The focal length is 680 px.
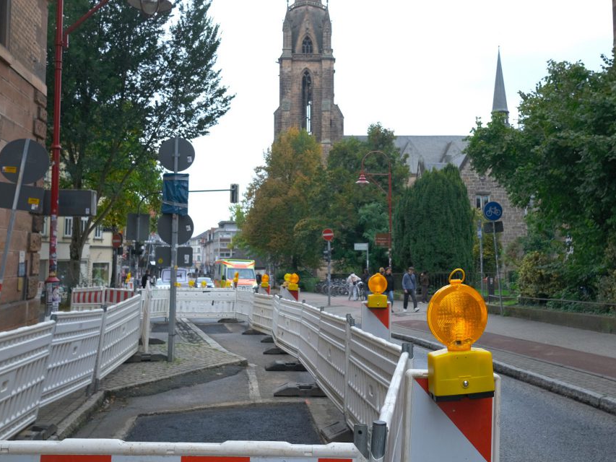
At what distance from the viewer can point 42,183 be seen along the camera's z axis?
14.1m

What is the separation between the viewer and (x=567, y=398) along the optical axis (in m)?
8.13

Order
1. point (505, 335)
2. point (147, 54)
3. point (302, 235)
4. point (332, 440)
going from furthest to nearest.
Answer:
point (302, 235)
point (147, 54)
point (505, 335)
point (332, 440)

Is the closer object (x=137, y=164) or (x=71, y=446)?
(x=71, y=446)

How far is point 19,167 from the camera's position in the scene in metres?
8.10

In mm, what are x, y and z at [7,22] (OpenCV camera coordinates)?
(-5021, -3500, 11965)

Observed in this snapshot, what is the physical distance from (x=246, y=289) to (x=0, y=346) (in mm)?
15948

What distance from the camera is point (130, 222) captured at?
635 inches

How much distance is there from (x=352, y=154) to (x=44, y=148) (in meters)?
48.5

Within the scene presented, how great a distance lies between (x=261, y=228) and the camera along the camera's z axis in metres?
58.3

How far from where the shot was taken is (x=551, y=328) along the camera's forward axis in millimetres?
15806

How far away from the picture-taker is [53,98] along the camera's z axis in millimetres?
21619

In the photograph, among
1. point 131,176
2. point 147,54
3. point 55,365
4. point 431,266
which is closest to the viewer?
point 55,365

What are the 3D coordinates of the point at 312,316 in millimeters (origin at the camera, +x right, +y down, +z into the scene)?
(65, 1176, 9434)

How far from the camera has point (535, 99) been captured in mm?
18779

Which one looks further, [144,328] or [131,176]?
[131,176]

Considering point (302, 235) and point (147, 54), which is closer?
point (147, 54)

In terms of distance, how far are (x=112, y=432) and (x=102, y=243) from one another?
47.7m

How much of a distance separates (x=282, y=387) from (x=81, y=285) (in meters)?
20.6

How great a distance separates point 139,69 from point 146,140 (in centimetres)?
241

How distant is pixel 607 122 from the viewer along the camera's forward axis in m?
13.5

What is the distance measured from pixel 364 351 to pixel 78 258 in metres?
20.8

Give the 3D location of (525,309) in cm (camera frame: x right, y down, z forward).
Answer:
(604, 218, 1862)
